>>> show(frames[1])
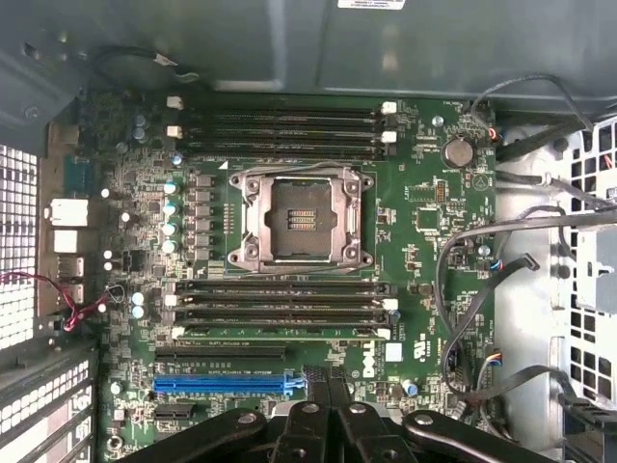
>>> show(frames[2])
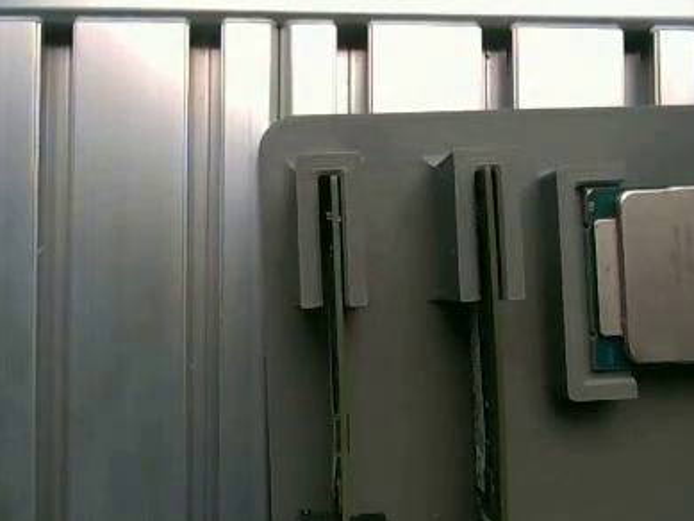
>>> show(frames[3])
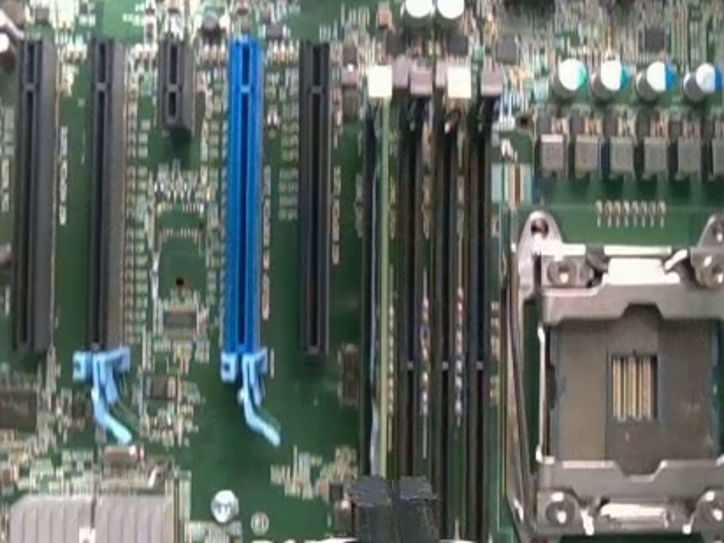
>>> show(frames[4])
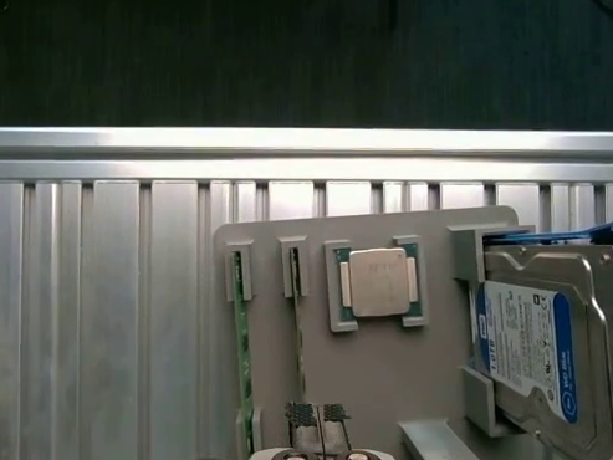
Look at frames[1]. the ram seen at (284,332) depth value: 27 cm.
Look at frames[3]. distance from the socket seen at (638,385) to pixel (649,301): 3 cm.
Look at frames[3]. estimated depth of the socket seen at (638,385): 21 cm.
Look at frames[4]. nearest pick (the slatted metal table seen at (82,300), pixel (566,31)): The slatted metal table seen at (82,300).
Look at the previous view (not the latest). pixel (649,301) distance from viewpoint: 20 cm.
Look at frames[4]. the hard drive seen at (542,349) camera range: 24 cm.
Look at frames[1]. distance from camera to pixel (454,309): 28 cm.
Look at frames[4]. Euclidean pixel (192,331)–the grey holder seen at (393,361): 14 cm.
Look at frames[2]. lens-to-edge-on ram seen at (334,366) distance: 17 cm.
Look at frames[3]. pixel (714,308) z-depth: 20 cm.
